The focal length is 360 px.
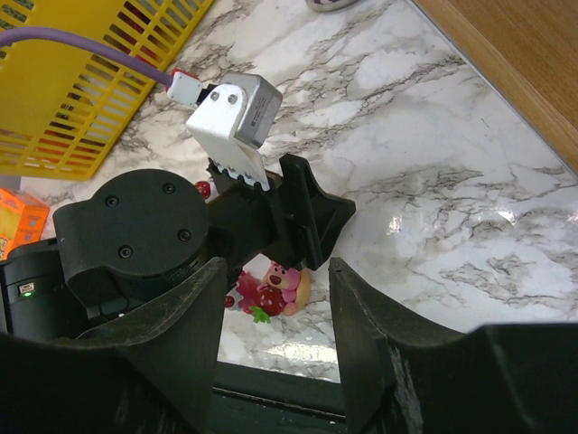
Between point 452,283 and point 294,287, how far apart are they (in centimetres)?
15.2

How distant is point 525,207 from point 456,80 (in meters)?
0.139

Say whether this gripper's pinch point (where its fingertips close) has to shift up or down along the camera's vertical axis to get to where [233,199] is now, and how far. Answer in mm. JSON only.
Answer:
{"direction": "up", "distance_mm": 34}

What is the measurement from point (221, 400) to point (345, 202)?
28.6 centimetres

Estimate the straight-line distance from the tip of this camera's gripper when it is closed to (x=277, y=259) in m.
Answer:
0.148

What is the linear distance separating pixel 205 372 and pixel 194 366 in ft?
0.043

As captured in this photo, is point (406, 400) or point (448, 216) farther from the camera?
point (448, 216)

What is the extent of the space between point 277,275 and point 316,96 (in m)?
0.214

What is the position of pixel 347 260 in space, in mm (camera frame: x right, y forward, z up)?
(59, 376, -44)

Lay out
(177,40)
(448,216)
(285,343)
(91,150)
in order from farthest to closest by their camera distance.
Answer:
(91,150) > (177,40) > (285,343) > (448,216)

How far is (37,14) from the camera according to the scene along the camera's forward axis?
37.8 cm

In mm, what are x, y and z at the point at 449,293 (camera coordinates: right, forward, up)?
(146, 327, -69)

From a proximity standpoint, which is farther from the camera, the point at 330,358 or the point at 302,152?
the point at 302,152

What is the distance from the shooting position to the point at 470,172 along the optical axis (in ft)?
1.091

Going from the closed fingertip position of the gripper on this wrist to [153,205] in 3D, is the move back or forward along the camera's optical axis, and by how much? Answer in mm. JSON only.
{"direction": "forward", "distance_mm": 24}

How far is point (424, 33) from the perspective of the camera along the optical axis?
1.213 ft

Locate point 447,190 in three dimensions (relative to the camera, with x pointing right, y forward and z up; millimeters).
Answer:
(150, 340, 27)

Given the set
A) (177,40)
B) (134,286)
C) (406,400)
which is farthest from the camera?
(177,40)

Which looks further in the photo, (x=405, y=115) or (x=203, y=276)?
(x=405, y=115)

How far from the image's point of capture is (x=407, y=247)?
349mm

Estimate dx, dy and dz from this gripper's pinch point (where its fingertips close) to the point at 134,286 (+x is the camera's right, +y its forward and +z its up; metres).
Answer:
(-0.072, 0.026, -0.014)

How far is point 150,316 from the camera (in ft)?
0.280

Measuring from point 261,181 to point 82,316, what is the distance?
5.47 inches

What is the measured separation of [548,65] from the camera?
304 millimetres

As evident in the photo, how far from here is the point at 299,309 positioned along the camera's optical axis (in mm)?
379

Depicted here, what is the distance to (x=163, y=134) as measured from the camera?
529 mm

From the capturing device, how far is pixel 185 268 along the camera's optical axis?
6.69 inches
